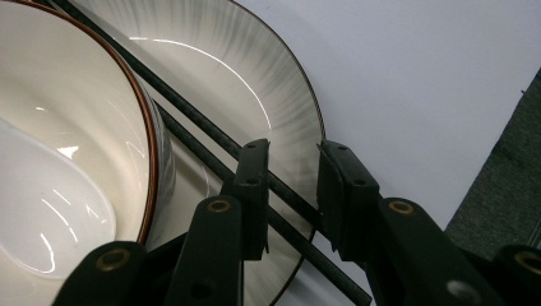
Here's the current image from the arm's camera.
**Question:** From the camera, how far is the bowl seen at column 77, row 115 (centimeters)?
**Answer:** 12.6 centimeters

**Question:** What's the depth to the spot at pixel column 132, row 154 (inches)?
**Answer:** 4.9 inches

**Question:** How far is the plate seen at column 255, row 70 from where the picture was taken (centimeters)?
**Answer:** 14.2 centimeters

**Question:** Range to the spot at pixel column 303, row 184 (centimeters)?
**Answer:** 11.6 centimeters

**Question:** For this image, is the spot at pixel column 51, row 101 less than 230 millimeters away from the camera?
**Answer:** Yep

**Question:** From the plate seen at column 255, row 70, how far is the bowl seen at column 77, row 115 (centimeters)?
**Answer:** 8.6 centimeters

